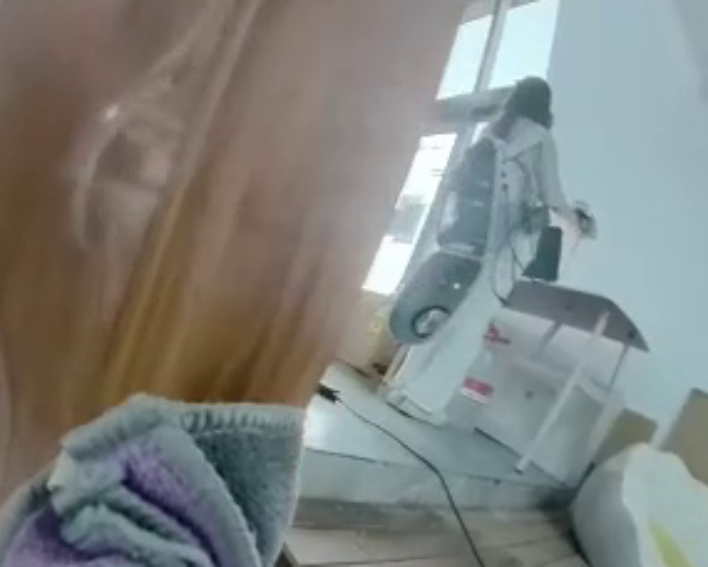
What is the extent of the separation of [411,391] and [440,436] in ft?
0.828

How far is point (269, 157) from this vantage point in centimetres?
9.6

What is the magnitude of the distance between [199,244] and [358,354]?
7.828 feet

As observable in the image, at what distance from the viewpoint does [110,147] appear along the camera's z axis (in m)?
0.078

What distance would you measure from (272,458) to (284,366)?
29 mm

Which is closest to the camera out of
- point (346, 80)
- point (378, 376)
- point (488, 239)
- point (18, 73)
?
point (18, 73)

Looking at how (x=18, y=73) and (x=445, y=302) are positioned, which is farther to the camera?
(x=445, y=302)

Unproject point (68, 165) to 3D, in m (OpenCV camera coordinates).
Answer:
(-0.062, -0.032, 0.073)

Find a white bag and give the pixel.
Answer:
[664, 530]

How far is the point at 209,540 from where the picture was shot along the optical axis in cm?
6.5

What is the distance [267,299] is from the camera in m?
0.100

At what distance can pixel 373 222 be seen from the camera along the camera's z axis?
0.118 metres

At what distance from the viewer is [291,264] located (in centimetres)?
10.3

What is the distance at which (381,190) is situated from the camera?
0.385 ft

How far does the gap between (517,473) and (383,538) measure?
1.024m

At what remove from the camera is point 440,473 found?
94.3 centimetres

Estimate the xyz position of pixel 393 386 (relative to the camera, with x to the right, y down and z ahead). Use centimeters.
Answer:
(18.4, 43.1, 164.3)

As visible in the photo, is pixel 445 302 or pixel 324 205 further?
pixel 445 302
